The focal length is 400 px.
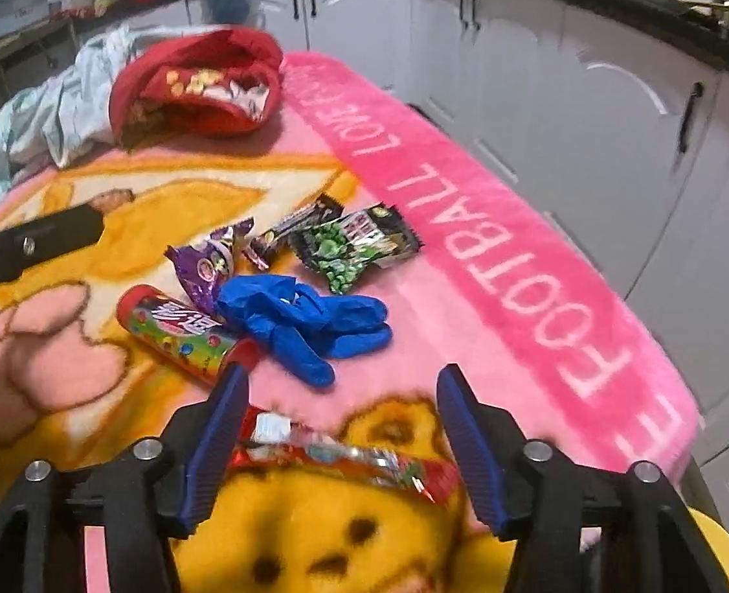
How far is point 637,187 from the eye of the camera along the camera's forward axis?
60.5 centimetres

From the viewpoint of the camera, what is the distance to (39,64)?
73.3cm

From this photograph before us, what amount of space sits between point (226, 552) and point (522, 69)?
1.060 metres

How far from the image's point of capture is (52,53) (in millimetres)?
847

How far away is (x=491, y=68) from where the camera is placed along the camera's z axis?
94.4 cm

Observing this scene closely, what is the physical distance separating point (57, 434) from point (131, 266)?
141mm

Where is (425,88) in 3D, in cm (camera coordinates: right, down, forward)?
(24.7, -80.9, 139.4)

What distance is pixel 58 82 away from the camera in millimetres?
380

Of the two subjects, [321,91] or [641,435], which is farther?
[321,91]

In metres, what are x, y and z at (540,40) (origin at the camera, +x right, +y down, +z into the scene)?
(0.417, -0.579, 0.712)

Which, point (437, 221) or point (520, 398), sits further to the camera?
point (437, 221)

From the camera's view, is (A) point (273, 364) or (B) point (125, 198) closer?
(A) point (273, 364)

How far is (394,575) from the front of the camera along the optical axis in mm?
138

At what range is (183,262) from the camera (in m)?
0.223

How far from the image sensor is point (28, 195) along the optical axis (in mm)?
357

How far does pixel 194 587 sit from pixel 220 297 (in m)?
0.149

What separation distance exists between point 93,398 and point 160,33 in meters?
0.498
